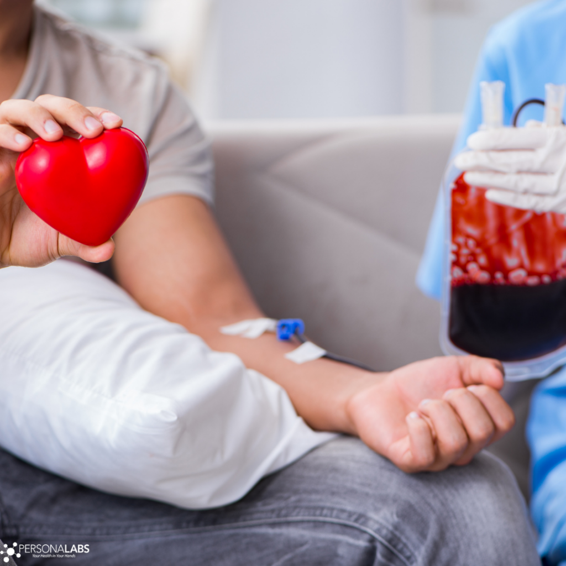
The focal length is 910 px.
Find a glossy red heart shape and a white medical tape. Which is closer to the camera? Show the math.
Glossy red heart shape: pixel (84, 182), depth ≈ 57.1 cm
White medical tape: pixel (251, 328), depth ≈ 82.9 cm
Compare the depths: 57.1 < 82.9
Answer: glossy red heart shape
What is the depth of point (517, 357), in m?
0.810
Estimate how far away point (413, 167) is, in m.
1.042
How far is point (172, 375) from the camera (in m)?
0.665
